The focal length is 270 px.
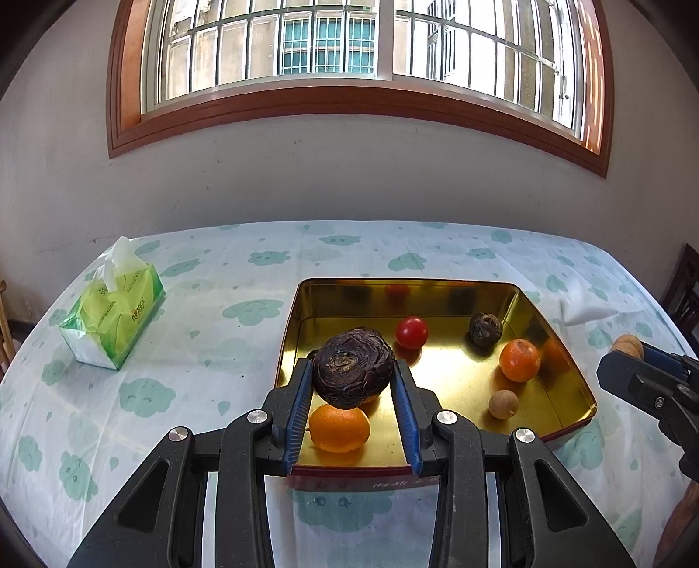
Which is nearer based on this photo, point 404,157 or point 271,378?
point 271,378

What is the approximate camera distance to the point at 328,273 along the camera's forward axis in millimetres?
354

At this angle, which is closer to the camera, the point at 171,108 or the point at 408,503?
the point at 408,503

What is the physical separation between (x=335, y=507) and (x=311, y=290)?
0.187m

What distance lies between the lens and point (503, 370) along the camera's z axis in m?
0.211

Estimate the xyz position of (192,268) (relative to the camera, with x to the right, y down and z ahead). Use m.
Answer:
(-0.242, -0.041, 0.358)

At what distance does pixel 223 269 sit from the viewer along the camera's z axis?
35.8 cm

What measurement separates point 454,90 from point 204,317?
2.500ft

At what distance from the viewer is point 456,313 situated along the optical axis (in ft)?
0.922

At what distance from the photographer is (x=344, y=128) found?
0.504m

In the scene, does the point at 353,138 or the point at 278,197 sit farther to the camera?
the point at 278,197

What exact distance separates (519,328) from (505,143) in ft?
1.760

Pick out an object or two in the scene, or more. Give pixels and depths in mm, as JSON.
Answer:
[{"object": "toffee tin", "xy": [450, 379], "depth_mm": 219}, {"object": "cherry tomato", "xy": [412, 332], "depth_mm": 234}, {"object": "dark wrinkled fruit", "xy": [354, 369], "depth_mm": 107}, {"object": "orange", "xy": [519, 359], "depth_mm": 199}, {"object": "mandarin", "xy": [339, 427], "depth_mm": 152}, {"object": "small longan", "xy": [503, 403], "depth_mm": 171}]

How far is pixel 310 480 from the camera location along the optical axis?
0.476 ft

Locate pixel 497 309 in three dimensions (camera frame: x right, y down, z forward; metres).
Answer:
(0.168, 0.015, 0.277)

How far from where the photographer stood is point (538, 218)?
628 millimetres

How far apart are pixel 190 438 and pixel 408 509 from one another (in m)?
0.143

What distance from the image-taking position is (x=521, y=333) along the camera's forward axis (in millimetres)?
245
